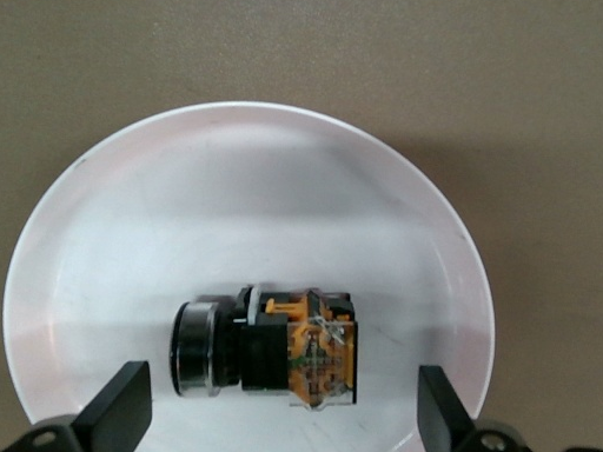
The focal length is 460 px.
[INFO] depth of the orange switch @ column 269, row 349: 162mm
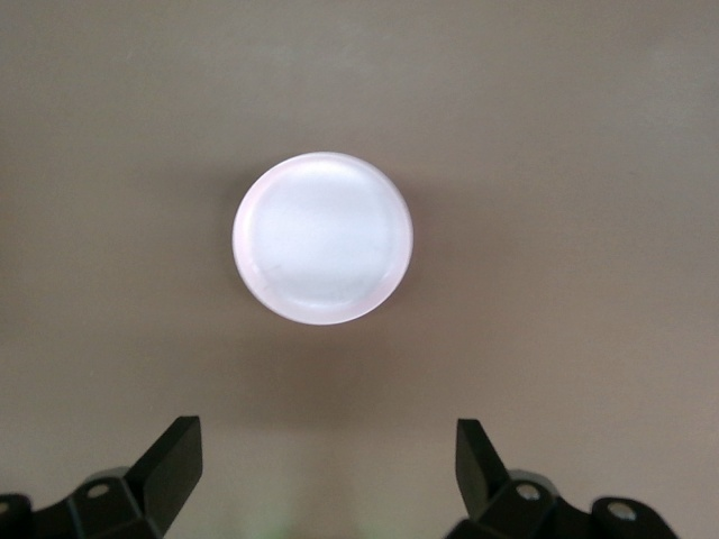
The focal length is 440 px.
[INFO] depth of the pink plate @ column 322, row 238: 470mm
